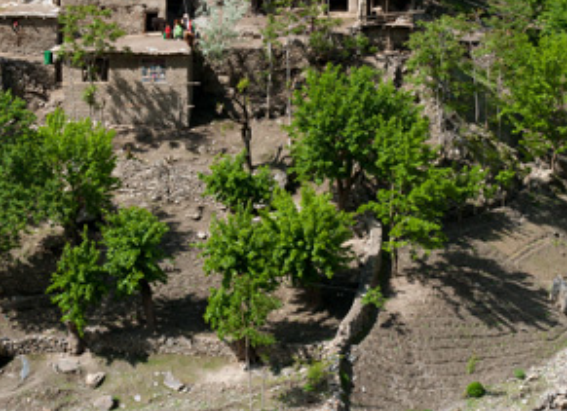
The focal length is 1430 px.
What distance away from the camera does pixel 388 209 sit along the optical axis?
161ft

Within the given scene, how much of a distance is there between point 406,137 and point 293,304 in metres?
6.99

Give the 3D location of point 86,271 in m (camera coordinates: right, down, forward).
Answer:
(-6.37, 2.15, 46.18)

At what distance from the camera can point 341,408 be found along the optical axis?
146ft

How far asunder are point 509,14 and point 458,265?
61.3 feet

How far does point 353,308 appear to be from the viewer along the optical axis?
47644 millimetres

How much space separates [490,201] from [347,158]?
721 cm

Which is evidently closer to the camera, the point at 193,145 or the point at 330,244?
the point at 330,244

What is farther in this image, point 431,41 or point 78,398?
point 431,41

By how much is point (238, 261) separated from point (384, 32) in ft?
56.4

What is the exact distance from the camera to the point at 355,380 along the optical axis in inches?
1799

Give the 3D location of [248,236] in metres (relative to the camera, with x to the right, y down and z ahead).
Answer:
(-1.14, 1.01, 46.54)

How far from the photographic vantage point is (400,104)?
51.9 m

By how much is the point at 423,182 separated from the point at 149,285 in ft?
33.1

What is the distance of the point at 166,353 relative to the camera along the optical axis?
154 ft

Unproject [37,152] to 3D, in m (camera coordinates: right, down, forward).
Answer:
(-8.35, -1.78, 48.28)

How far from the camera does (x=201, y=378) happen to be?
4591 centimetres

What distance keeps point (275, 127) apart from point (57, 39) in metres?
9.83

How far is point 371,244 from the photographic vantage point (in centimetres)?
5063

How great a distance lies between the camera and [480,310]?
163ft

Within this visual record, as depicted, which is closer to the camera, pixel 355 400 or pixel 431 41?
pixel 355 400
